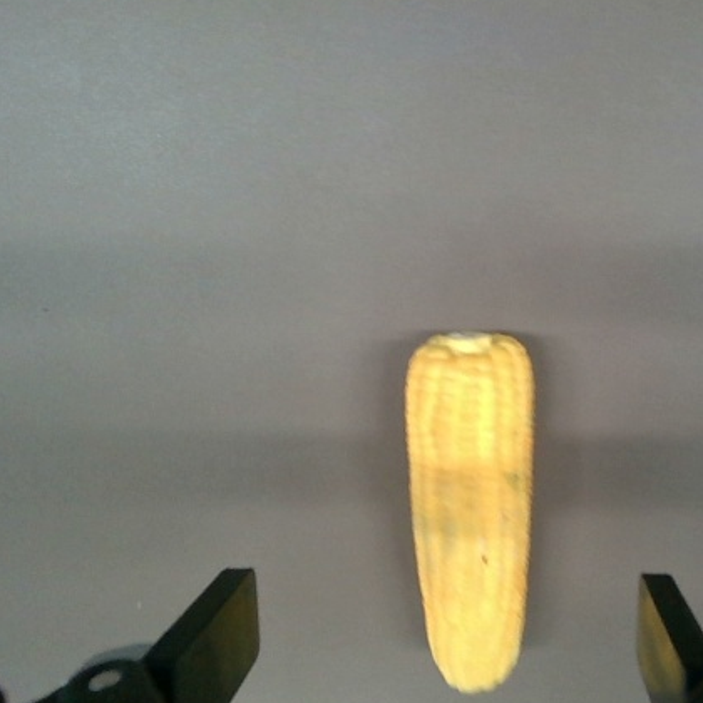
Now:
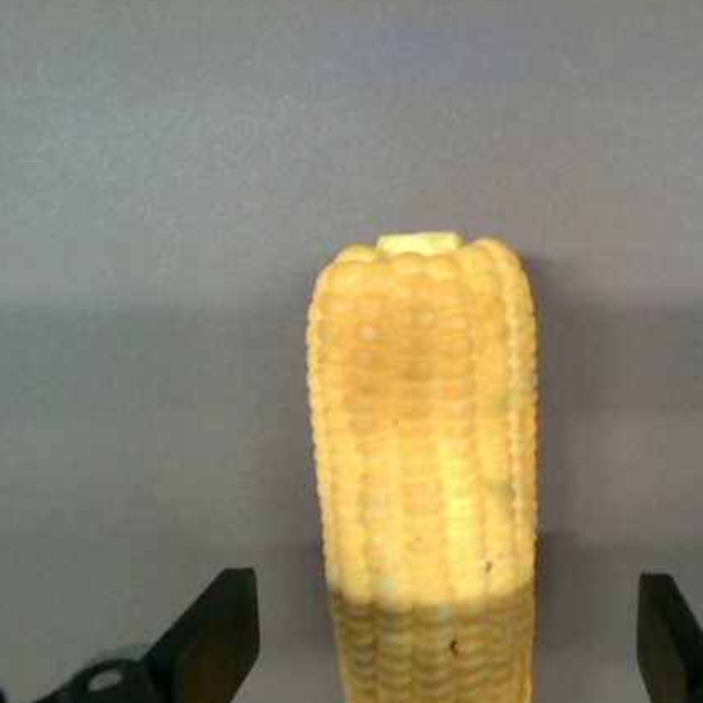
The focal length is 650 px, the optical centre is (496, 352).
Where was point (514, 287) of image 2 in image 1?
[522, 368]
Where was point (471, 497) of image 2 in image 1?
[497, 483]
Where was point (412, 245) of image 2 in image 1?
[467, 346]
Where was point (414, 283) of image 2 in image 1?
[469, 372]
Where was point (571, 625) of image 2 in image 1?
[552, 552]
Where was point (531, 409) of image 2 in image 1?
[531, 432]
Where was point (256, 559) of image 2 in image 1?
[360, 510]
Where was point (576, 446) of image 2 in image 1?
[557, 446]
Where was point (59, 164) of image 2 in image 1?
[245, 276]
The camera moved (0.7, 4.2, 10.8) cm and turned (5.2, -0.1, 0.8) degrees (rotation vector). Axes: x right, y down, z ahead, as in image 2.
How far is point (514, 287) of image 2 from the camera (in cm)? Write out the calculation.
In image 1: (522, 368)
Lens distortion: small
Corrected for the turn = (522, 368) rotated by (-5.2, 0.1, -0.8) degrees = (524, 427)
Parallax in y = 427 - 287 = 140 px
Pixels from centre = 427 - 352 = 75 px
Depth = (focal length * move down - pixels from centre * move ahead) / parallax = (650 * 4.2 - 75 * 10.8) / 140 = (2730 - 810) / 140 = 1920 / 140 = 13.7 cm
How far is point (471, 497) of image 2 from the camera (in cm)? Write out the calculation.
In image 1: (497, 483)
Lens distortion: small
Corrected for the turn = (497, 483) rotated by (-5.2, 0.1, -0.8) degrees = (500, 546)
Parallax in y = 546 - 497 = 49 px
Pixels from centre = 546 - 352 = 194 px
Depth = (focal length * move down - pixels from centre * move ahead) / parallax = (650 * 4.2 - 194 * 10.8) / 49 = (2730 - 2095.2) / 49 = 634.8 / 49 = 13.0 cm
